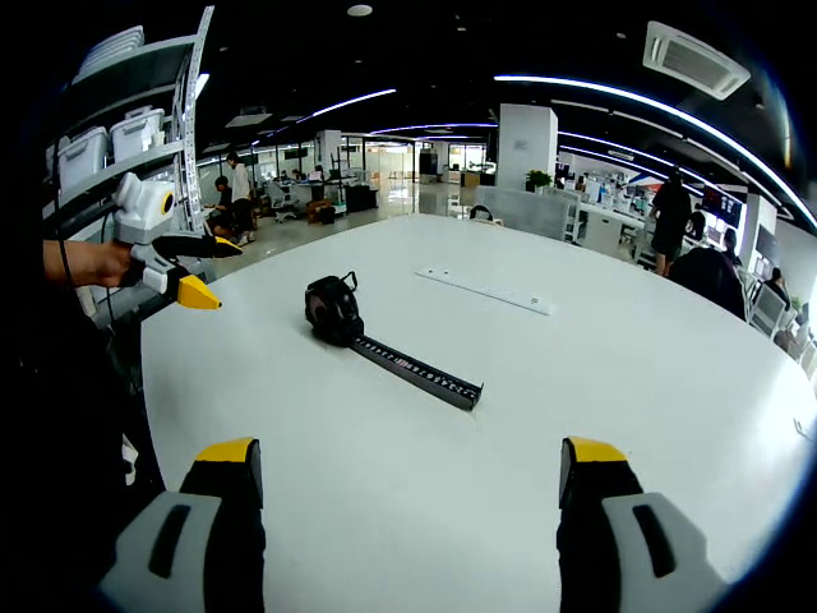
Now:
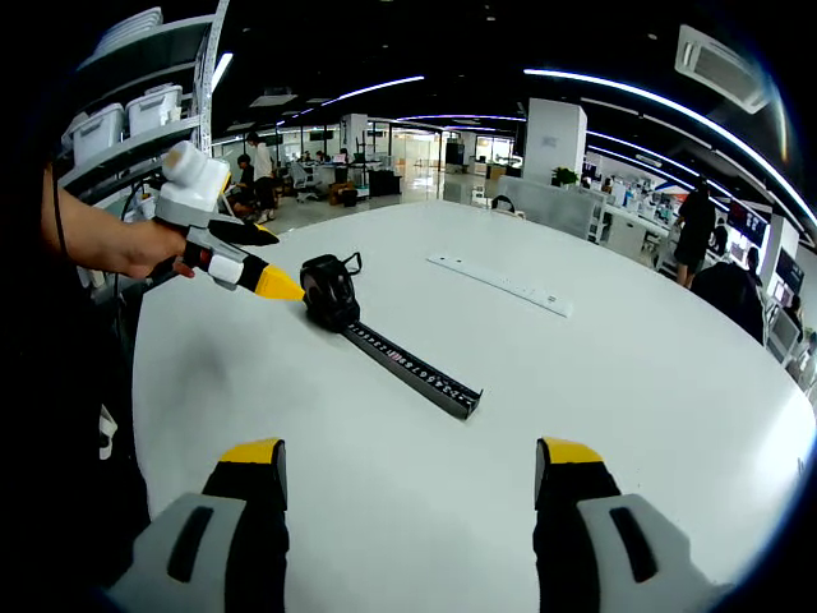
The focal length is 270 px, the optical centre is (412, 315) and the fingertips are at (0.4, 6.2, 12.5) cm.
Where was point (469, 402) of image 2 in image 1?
[473, 396]
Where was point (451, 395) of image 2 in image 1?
[456, 391]
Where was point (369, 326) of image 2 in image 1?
[373, 338]
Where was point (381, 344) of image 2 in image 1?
[387, 353]
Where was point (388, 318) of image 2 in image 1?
[385, 328]
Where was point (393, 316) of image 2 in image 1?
[390, 326]
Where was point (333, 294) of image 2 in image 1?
[341, 312]
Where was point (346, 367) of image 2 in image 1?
[354, 375]
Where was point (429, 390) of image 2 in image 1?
[436, 389]
